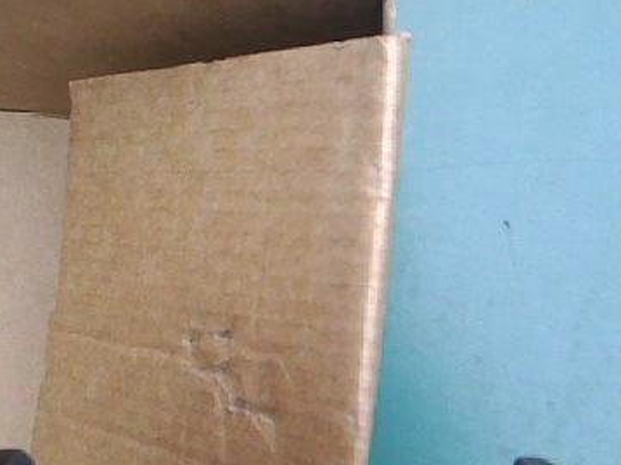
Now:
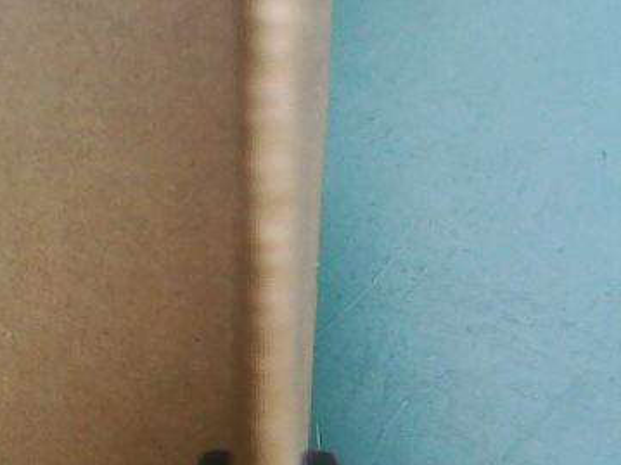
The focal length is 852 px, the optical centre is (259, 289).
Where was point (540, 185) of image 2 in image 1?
[439, 280]
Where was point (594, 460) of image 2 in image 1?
out of view
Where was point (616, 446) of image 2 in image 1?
out of view
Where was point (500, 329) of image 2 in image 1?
out of view
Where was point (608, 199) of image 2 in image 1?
[525, 281]
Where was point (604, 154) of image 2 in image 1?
[509, 224]
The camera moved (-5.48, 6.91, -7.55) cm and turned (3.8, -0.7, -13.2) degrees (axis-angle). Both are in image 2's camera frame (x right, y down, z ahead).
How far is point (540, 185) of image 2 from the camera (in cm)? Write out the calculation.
In image 1: (439, 280)
Lens distortion: small
Corrected for the turn = (439, 280) rotated by (-3.8, 0.7, 13.2) degrees = (441, 379)
Shift in y = 379 − 185 = 194 px
Pixels from centre = 379 − 289 = 90 px
Depth = (focal length × move down − pixels from centre × move ahead) ÷ shift = (852 × 6.91 − 90 × (-7.55)) ÷ 194 = (5887.32 − (-679.5)) ÷ 194 = 6566.82 ÷ 194 = 33.8 cm
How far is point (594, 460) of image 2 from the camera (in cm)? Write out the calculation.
In image 1: out of view, so can't triangulate
Estimated depth ≈ 32.0 cm
